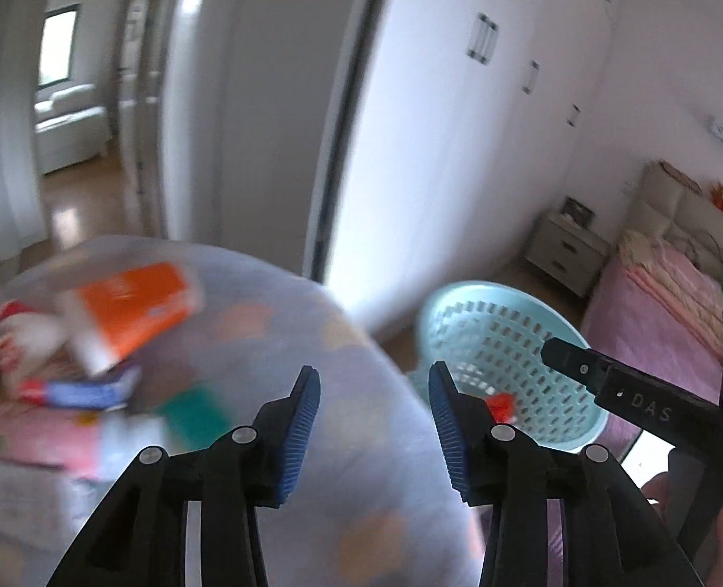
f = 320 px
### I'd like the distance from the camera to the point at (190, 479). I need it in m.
0.061

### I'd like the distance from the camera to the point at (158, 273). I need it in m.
0.206

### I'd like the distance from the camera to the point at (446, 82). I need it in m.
0.582

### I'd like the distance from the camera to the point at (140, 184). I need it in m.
1.886

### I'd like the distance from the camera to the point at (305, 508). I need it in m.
0.163

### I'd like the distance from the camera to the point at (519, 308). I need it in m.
0.445

